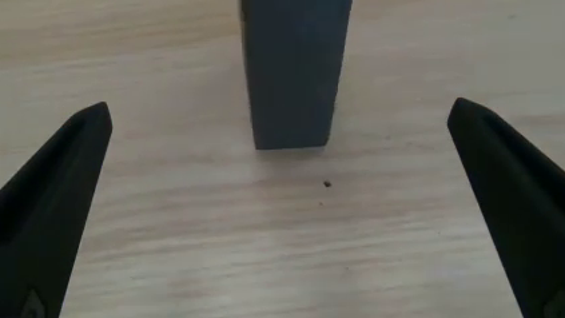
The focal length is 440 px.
Answer this for the image: the surface at (46, 124) closer to the camera than the surface at (19, 198)? Yes or no?
no

How much distance separates the camera from the surface at (98, 94) in centimeters? Tell me briefly.
It's 20.2 centimeters away.

Find the distance between the surface at (508, 185) and the camera. Use centimeters. Tell me briefly.
9.7 centimeters or so.

